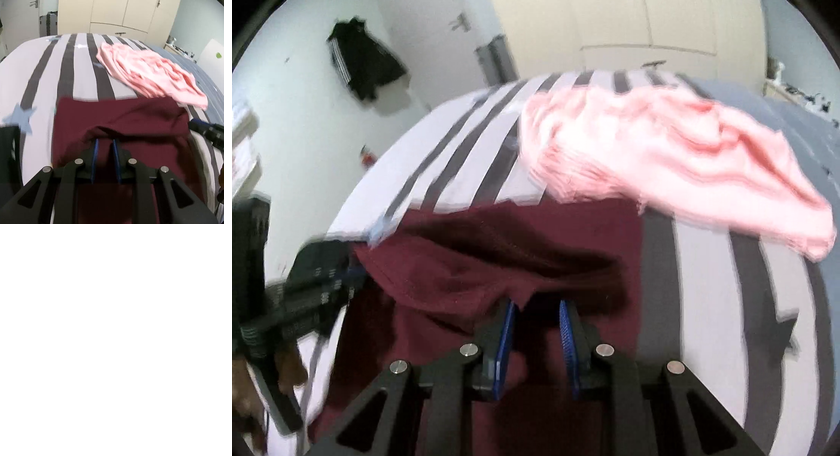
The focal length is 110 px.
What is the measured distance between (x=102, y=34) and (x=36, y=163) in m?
1.406

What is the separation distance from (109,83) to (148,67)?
159 millimetres

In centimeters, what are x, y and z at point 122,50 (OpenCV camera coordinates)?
(4.4, -23.8, 36.1)

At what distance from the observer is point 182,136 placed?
0.518 ft

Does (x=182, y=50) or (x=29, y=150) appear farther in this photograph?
(x=182, y=50)

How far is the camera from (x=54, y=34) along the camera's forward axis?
36.88 inches

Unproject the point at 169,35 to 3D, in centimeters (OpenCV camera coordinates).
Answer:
(95.2, -123.4, 119.2)

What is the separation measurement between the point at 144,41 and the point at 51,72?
4.832ft

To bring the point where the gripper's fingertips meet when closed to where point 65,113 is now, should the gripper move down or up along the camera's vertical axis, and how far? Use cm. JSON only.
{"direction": "up", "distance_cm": 3.2}

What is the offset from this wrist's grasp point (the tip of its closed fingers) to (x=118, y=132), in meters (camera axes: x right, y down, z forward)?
(0.017, -0.009, 0.010)

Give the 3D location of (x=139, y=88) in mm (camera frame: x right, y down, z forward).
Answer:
(76, -65, 278)

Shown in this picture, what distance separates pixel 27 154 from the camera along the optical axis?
131 mm

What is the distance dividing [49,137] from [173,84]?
0.368m

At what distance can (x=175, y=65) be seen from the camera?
1.278 feet

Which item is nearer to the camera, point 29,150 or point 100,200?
point 100,200

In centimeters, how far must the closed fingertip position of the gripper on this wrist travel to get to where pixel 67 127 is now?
6.9

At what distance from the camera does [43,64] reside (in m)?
0.284

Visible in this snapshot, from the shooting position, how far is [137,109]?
0.174 meters

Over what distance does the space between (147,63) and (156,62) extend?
42 mm

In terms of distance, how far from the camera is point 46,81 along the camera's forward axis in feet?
0.787

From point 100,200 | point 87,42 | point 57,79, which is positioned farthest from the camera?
point 87,42

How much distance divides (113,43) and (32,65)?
0.428 meters

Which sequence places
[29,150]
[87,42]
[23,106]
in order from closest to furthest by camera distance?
[29,150]
[23,106]
[87,42]

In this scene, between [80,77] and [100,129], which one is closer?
[100,129]

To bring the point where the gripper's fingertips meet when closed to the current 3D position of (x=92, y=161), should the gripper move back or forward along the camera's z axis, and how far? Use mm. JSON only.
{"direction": "back", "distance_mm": 53}

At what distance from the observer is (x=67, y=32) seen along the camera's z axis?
917 millimetres

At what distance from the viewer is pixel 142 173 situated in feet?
0.207
